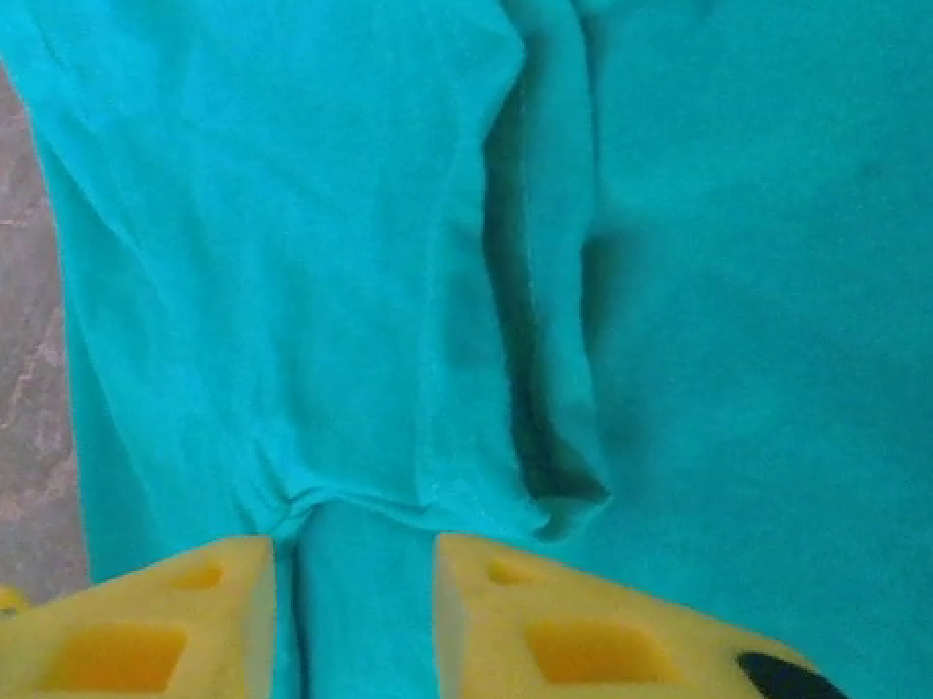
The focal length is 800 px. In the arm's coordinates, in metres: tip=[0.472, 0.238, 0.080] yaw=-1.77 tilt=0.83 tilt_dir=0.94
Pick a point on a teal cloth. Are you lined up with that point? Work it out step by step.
Teal cloth: pixel (516, 149)
Going straight down, the gripper lands at: (576, 455)
Gap right in the picture ≈ -0.014 m
Gap up in the picture ≈ 0.049 m
Picture right, in the arm's axes = (cos(yaw), sin(yaw)) = (cos(-1.77), sin(-1.77)) = (-0.198, -0.980)
Picture up, in the arm's axes = (-sin(yaw), cos(yaw)) = (0.980, -0.198)
Move = gap right × picture right + gap up × picture up = -0.014 × (-0.198, -0.980) + 0.049 × (0.980, -0.198) = (0.051, 0.004) m
Target = tip + move = (0.472, 0.238) + (0.051, 0.004) = (0.523, 0.242) m
Length of the move = √(0.051² + 0.004²) = 0.051 m
Lined up (within 0.02 m)? 0.051 ≥ 0.02, so no
